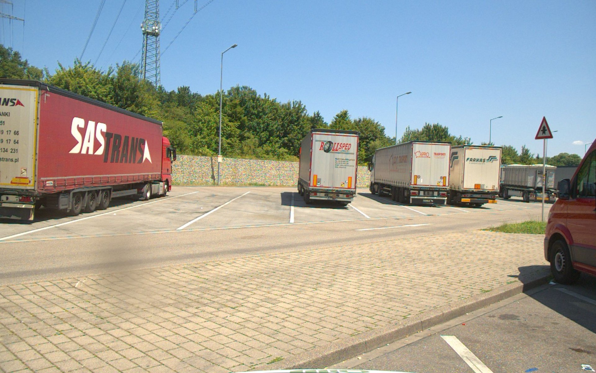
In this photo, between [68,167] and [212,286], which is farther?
[68,167]

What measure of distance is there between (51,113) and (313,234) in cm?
868

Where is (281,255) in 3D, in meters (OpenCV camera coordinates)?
(-0.39, 1.24, 9.08)

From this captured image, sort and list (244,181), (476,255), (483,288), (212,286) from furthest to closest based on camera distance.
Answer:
1. (244,181)
2. (476,255)
3. (483,288)
4. (212,286)

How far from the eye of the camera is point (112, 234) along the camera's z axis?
13.8 m

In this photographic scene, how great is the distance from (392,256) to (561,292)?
3034 mm

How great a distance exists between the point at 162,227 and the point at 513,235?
10497 mm

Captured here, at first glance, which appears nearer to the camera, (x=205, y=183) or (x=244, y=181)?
(x=205, y=183)

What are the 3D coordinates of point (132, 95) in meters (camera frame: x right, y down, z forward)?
(-15.35, -7.49, 45.07)

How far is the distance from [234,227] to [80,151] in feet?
19.8

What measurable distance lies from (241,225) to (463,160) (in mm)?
20290

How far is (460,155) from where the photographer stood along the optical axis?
111ft

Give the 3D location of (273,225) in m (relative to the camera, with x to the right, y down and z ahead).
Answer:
(-1.04, 1.41, 17.77)

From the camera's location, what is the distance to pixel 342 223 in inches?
743

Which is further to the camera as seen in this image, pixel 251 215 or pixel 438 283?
pixel 251 215

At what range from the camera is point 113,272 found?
795cm

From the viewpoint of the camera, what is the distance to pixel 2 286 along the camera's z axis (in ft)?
19.9

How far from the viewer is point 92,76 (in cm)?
4250

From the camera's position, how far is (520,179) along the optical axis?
4801cm

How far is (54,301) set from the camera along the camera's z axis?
5.54 meters

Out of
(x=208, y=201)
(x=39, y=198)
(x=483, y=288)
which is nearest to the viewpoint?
(x=483, y=288)

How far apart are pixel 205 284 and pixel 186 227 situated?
9813 mm

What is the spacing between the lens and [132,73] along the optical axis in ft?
149
